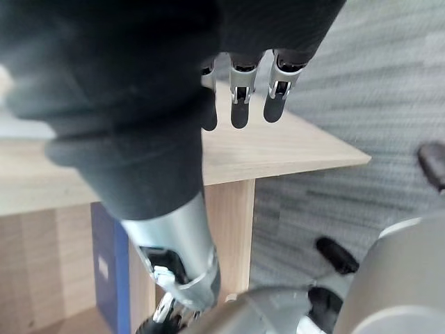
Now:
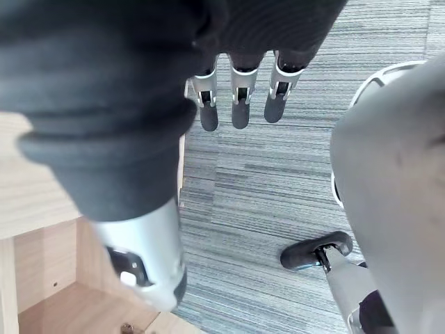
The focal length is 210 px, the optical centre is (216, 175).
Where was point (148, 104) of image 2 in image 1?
on the gripper
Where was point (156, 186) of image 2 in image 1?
on the gripper
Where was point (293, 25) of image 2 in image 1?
on the gripper
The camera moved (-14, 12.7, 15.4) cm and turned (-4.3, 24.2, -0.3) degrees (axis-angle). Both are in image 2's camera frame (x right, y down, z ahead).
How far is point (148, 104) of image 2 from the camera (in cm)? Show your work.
Match in image 1: it moves with the camera, so can't triangulate
Estimated depth ≈ 4.3 cm
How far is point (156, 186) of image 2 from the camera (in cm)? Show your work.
Match in image 1: it moves with the camera, so can't triangulate
Estimated depth ≈ 6.4 cm
